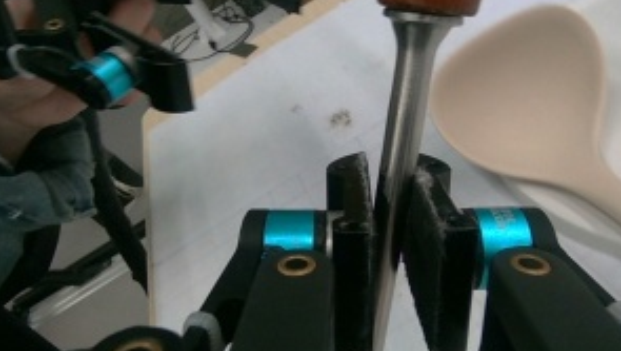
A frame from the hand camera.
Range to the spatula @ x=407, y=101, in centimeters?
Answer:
8.9 cm or so.
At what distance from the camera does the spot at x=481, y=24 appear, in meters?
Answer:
Somewhere near 0.337 m.
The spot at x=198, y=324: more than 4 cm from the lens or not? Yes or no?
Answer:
yes
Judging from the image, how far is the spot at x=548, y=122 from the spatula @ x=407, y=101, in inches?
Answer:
The distance is about 6.5 in.
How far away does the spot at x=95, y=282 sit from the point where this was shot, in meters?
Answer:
The spot at x=95, y=282 sits about 1.516 m away.
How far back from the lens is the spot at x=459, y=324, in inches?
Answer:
It's roughly 3.1 in from the lens.
